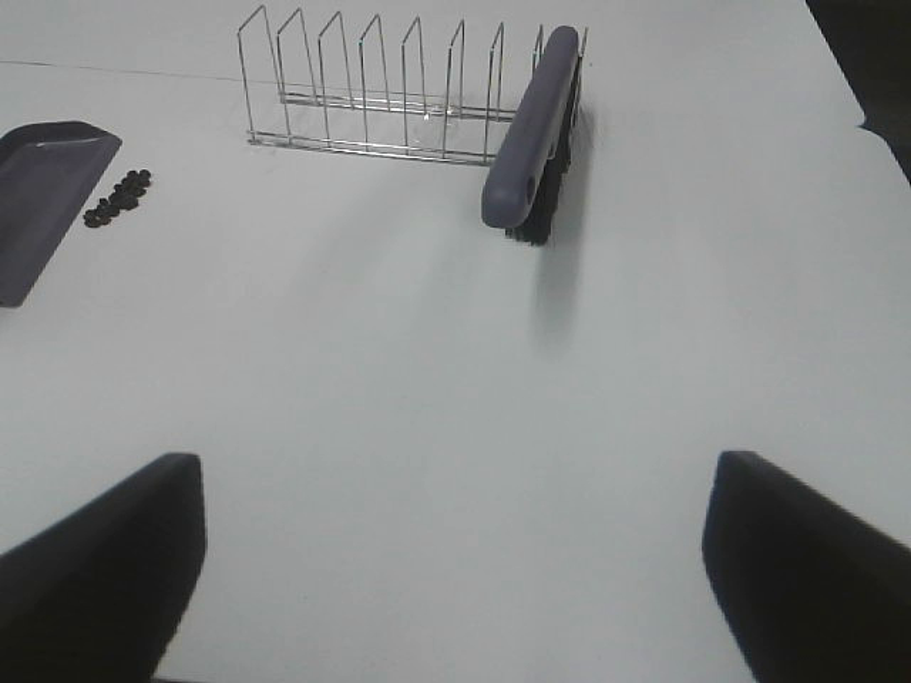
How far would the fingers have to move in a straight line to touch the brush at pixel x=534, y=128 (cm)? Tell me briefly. Right now, the brush at pixel x=534, y=128 is 37.4 centimetres from the gripper tips.
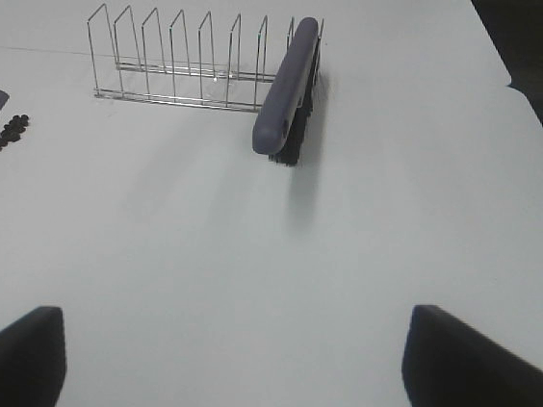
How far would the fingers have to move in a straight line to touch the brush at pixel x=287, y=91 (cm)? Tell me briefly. Right now, the brush at pixel x=287, y=91 is 36.4 centimetres from the gripper tips.
